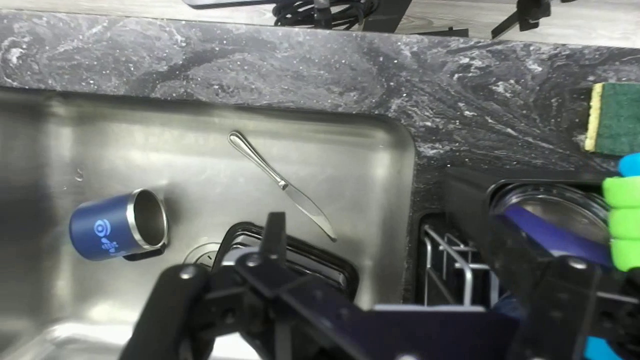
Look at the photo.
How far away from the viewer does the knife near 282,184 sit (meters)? 0.560 m
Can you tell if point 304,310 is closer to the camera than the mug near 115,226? yes
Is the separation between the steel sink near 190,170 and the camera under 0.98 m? yes
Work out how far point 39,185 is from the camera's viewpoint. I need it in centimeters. 57.1 cm
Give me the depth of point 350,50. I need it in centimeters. 39.2 cm
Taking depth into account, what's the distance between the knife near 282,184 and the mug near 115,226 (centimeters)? 24.1 cm
